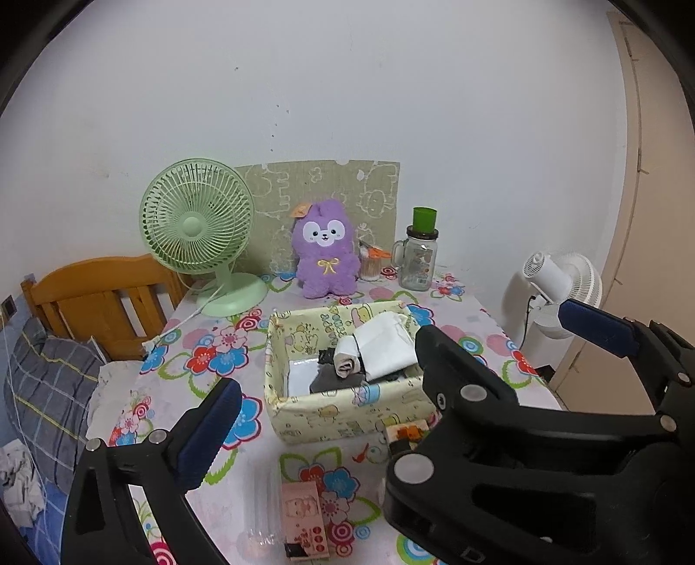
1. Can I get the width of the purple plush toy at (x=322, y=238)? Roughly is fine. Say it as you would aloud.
twelve centimetres
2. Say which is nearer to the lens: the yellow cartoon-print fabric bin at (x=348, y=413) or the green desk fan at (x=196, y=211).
the yellow cartoon-print fabric bin
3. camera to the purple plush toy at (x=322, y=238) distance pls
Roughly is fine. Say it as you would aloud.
fifty-six centimetres
